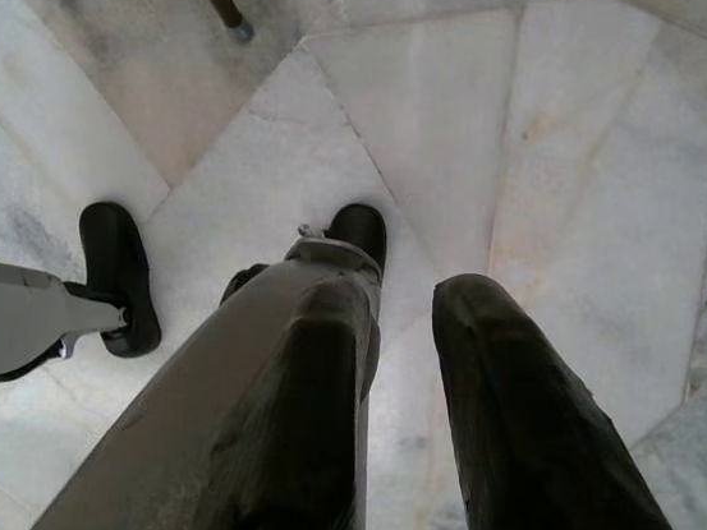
Give the depth of point (317, 184) relative to the camera.
Approximately 62 cm.
What depth would a depth sensor at the camera report for point (428, 203)?
Somewhere near 61 cm.
does point (380, 244) exceed 99 cm in distance from the camera
no
Camera-to-point (225, 160) range?
It's roughly 63 cm from the lens.
What is the distance between the camera and point (428, 138)?
Approximately 60 cm.
How far is point (428, 138) away from point (380, 244)?
They're about 14 cm apart.
